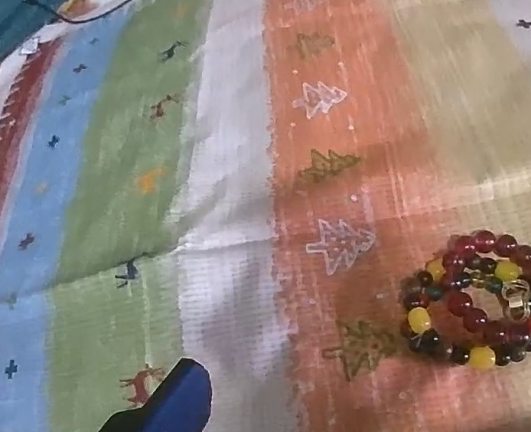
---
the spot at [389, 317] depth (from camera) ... 249 millimetres
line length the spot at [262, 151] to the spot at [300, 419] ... 190 millimetres
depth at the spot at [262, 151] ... 343 millimetres
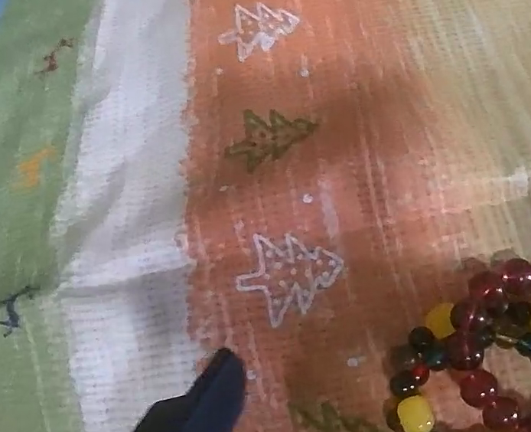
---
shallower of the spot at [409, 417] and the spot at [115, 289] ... the spot at [409, 417]
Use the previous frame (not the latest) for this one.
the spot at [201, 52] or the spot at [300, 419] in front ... the spot at [300, 419]
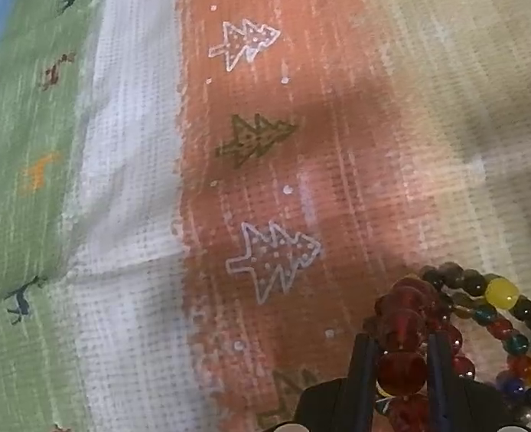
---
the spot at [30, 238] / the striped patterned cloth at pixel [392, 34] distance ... 232 millimetres
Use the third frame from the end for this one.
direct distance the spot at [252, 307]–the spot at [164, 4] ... 411 millimetres
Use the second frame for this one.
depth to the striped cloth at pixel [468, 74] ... 189 millimetres
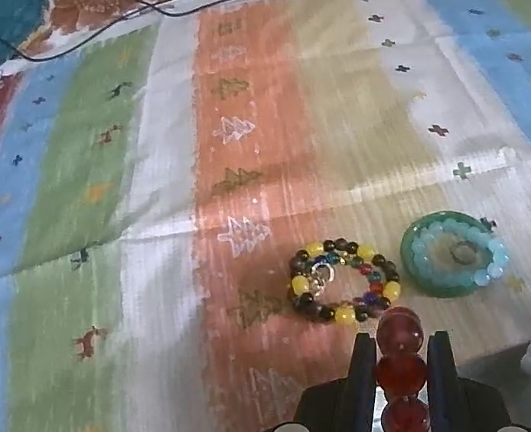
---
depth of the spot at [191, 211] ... 402 millimetres
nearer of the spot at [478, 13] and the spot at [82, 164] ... the spot at [82, 164]
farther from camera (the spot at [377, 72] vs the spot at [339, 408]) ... the spot at [377, 72]
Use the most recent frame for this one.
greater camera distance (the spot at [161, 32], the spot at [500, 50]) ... the spot at [161, 32]
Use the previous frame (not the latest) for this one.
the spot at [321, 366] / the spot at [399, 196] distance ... 80 millimetres
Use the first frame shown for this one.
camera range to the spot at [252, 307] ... 274 millimetres
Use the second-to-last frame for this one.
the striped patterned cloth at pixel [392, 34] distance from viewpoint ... 234 millimetres
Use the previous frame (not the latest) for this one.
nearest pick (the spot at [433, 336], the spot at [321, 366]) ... the spot at [433, 336]
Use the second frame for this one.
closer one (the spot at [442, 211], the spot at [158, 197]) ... the spot at [442, 211]
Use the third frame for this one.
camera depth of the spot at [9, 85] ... 319 millimetres
